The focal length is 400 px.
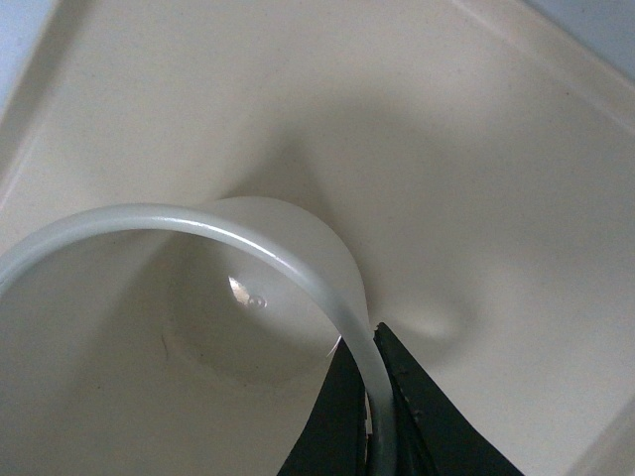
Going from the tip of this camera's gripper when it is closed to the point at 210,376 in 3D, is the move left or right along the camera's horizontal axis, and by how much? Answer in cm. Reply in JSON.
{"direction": "left", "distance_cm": 5.1}

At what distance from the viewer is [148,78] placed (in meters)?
0.16

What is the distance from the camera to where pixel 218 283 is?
15.8cm

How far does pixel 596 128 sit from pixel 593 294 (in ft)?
0.23

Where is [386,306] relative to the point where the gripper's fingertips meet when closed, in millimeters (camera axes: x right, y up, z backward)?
(21, -5, -69)

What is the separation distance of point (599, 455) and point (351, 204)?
0.521 ft

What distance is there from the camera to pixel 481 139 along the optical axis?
15.8 centimetres

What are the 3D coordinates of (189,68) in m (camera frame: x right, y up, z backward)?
(-0.052, 0.070, -0.159)

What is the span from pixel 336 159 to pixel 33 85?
12.6 centimetres

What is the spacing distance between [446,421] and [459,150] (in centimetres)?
12.0

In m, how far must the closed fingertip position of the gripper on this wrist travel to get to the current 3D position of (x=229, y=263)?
0.07

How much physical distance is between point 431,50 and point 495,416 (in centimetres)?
15.9

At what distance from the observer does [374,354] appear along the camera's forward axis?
7.5cm

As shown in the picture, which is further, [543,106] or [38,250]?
[543,106]

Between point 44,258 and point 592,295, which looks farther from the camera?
point 592,295

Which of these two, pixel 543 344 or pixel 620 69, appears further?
pixel 543 344

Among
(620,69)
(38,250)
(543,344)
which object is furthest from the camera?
(543,344)

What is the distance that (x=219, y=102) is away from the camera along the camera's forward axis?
0.16m

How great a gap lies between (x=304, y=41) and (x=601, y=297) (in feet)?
0.54

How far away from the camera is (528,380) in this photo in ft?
0.57

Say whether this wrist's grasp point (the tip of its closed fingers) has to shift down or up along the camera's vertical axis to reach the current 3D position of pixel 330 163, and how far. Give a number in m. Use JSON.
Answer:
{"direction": "up", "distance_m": 0.055}

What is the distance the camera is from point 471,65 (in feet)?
0.51

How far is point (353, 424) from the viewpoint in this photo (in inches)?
2.59

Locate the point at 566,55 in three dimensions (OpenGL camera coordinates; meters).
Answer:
(0.095, 0.072, -0.149)

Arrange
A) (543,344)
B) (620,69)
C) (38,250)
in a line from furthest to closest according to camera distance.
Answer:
(543,344) > (620,69) > (38,250)

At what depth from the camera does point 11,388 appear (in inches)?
3.44

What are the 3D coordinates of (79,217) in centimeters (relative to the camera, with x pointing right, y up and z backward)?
(-4.3, 0.5, -7.1)
